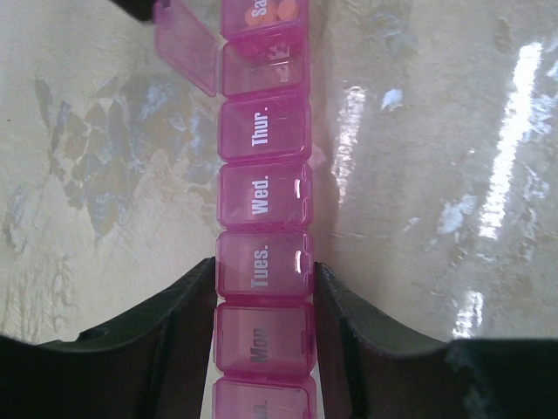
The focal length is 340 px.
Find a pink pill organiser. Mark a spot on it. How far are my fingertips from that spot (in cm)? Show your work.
Where the fingertips would meet: at (265, 268), depth ≈ 14.8 cm
Pink pill organiser: at (237, 399), depth ≈ 12.8 cm
Ahead = object depth - fingertip depth = 12.8 - 14.8 = -2.0 cm
Right of the fingertips ≈ -1.0 cm
Down from the fingertips ≈ 4.6 cm
Total distance = sqrt(ahead^2 + right^2 + down^2) = sqrt((-2.0)^2 + (-1.0)^2 + 4.6^2) = 5.1 cm
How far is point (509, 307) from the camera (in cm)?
14.2
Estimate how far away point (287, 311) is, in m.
0.127
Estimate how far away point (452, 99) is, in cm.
14.6
